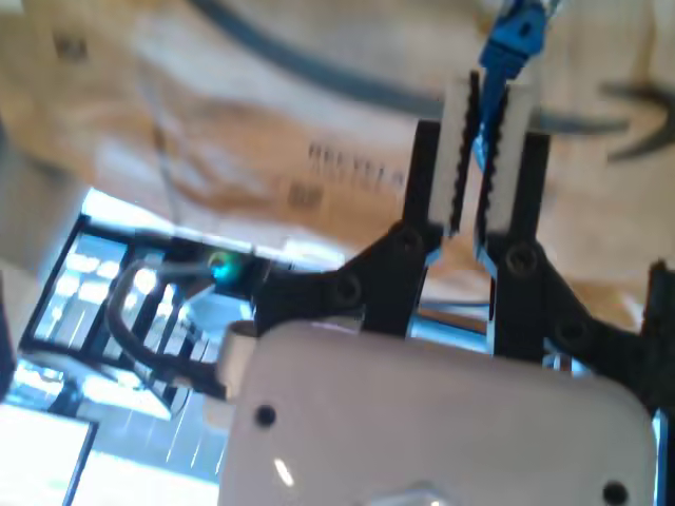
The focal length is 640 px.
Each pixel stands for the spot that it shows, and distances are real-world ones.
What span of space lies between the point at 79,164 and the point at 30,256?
10.8 cm

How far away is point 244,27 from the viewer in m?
0.328

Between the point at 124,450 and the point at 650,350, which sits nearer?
the point at 650,350

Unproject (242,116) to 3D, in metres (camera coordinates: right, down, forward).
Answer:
(-0.056, -0.085, 0.391)

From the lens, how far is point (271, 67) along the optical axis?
0.348m

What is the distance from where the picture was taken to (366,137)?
379 mm

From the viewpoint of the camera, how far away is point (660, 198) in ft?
1.238

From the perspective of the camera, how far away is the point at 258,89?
0.366 m

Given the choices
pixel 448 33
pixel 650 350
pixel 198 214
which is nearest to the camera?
pixel 650 350

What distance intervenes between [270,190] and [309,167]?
0.152 feet

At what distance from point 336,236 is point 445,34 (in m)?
0.208

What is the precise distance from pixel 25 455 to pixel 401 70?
2205 mm

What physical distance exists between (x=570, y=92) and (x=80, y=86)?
288 mm

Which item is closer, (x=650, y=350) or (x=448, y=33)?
(x=650, y=350)

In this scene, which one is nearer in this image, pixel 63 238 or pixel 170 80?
pixel 170 80

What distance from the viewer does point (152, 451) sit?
2.950m

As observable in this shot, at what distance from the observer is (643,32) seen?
0.282 metres

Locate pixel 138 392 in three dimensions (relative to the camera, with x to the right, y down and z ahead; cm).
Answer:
(-64.2, 44.4, 211.4)

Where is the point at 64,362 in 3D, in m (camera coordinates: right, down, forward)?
(-0.827, 0.322, 1.983)

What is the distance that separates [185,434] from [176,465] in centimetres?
13.6

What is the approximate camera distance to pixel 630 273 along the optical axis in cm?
45.0

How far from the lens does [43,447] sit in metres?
2.124

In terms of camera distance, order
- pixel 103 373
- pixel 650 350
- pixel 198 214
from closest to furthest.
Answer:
1. pixel 650 350
2. pixel 198 214
3. pixel 103 373
